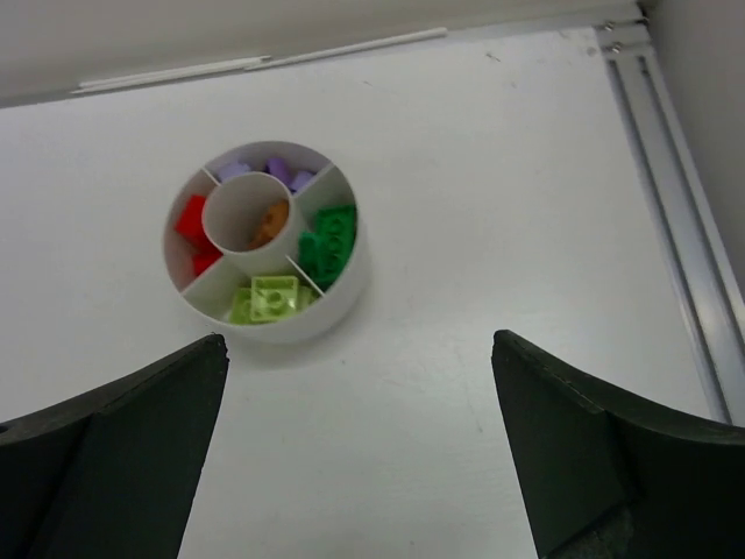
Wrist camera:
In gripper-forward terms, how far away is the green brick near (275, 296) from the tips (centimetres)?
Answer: ~12.4cm
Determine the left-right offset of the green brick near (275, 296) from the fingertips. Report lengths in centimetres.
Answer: Left 6.5cm
